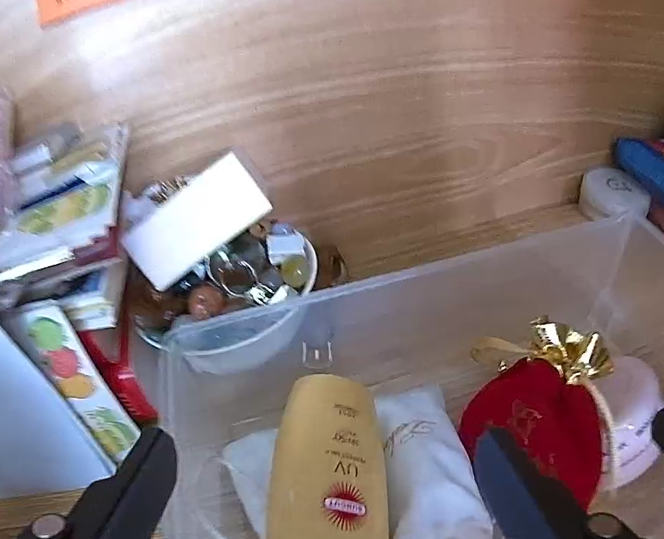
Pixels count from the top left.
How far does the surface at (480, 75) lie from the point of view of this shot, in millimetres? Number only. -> 277
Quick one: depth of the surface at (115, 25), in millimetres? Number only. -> 201
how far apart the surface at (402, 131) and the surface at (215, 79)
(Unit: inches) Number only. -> 4.9
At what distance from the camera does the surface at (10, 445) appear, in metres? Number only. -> 0.181
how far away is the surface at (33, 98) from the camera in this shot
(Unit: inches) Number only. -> 8.1
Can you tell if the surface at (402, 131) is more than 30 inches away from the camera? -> No.
